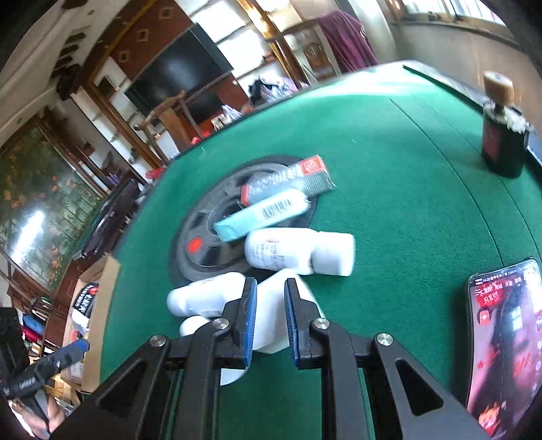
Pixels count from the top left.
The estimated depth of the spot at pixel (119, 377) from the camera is 4.3 cm.
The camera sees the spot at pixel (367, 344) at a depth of 6.9 cm.
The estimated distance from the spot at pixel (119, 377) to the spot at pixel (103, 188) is 374.5 cm.
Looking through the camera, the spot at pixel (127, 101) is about 185.7 cm away.
